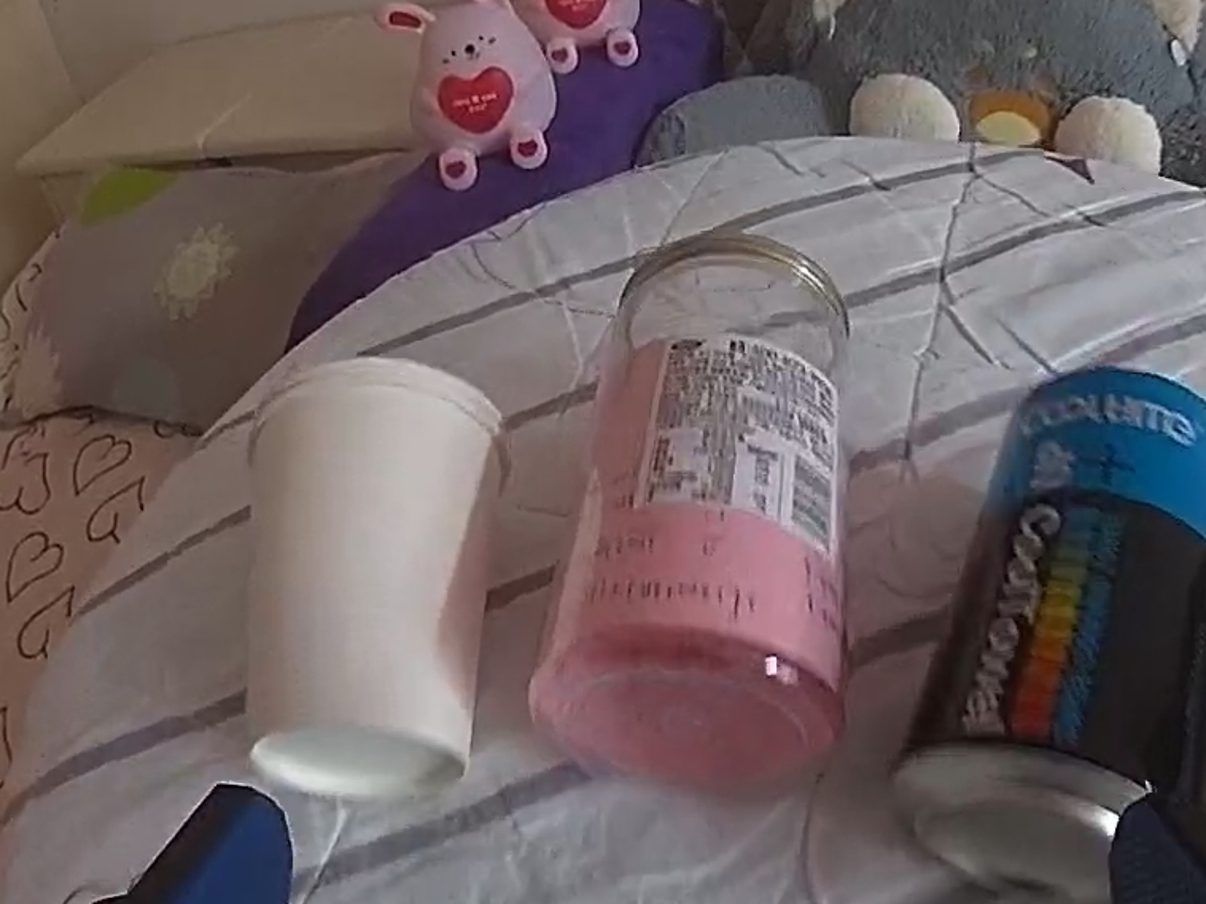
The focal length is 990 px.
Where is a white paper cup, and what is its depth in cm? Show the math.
Position in the image: (381, 454)
Edge pixels: (368, 797), (378, 359)
Apparent size = √((378 - 368)² + (797 - 359)²) = 438 px
Actual size ≈ 10.7 cm
Distance = focal length · actual size / apparent size = 990 · 10.7 / 438 = 24.2 cm
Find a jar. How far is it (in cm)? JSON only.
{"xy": [691, 662], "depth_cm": 18.7}
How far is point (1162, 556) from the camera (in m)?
0.188
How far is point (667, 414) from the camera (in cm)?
21.8
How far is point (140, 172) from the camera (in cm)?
110.3
